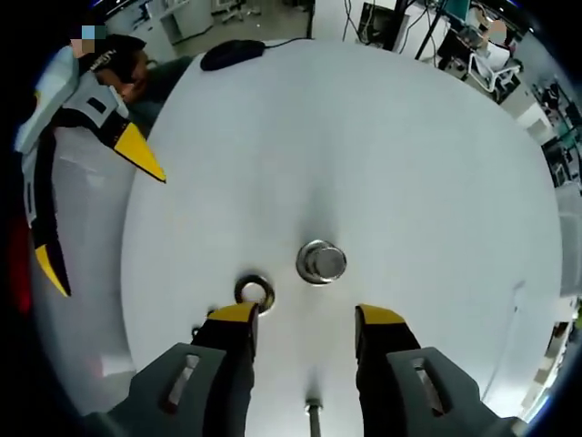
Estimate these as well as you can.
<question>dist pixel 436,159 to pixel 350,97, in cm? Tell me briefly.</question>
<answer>The real-world distance between pixel 436,159 and pixel 350,97 is approximately 12.7 cm.</answer>
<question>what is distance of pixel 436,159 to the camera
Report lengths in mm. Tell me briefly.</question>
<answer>The distance between the lens and pixel 436,159 is 176 mm.</answer>
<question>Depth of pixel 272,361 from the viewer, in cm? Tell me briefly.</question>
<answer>From where the picture was taken, pixel 272,361 is about 13.9 cm away.</answer>
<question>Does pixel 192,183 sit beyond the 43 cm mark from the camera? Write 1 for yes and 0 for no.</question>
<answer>0</answer>
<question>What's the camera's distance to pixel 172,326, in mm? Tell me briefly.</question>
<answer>From the viewpoint of this photo, pixel 172,326 is 145 mm away.</answer>
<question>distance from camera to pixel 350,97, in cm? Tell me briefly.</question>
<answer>The distance between the lens and pixel 350,97 is 19.3 cm.</answer>
